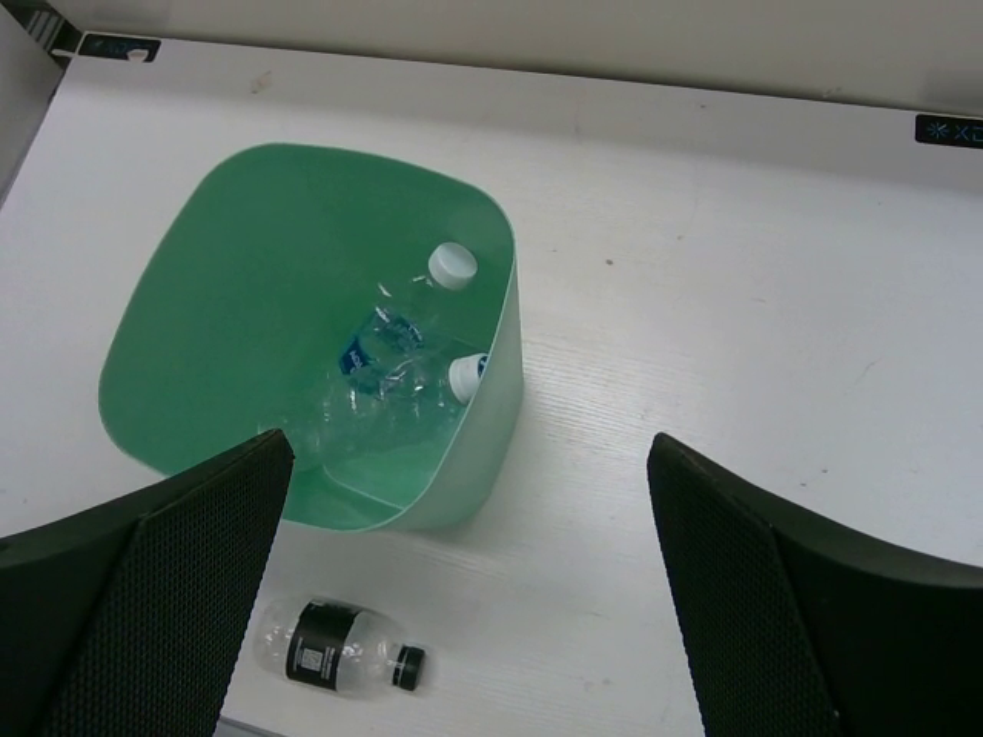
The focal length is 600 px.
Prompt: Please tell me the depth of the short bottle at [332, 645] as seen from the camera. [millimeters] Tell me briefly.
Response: The short bottle at [332, 645] appears at a camera distance of 466 millimeters.

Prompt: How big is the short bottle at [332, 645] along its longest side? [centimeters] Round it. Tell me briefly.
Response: Judging from the image, the short bottle at [332, 645] is about 13 centimeters long.

